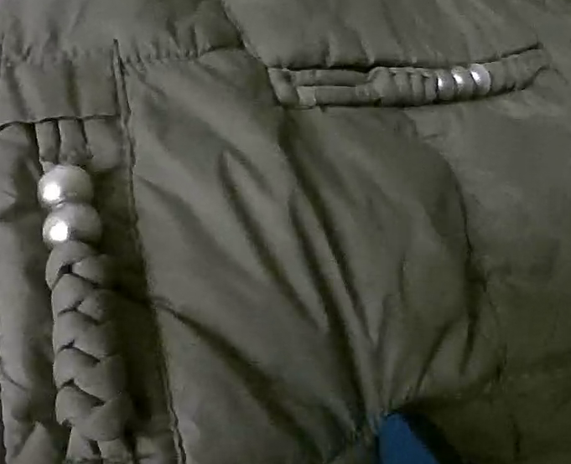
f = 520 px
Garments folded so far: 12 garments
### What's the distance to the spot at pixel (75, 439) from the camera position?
0.075m

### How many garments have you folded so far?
12 garments

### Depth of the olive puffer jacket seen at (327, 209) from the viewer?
0.112m

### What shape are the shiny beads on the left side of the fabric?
They are round, like little balls.

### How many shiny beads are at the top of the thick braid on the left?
There are two shiny beads at the top of the thick braid.

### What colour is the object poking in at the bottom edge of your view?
Blue

